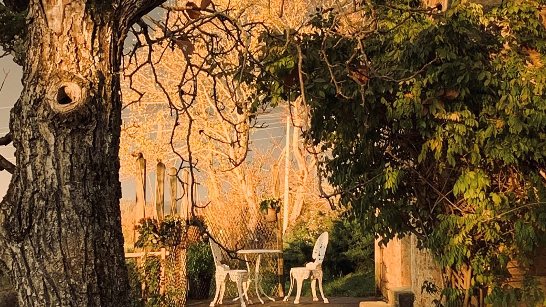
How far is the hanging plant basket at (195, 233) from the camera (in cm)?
1059.4
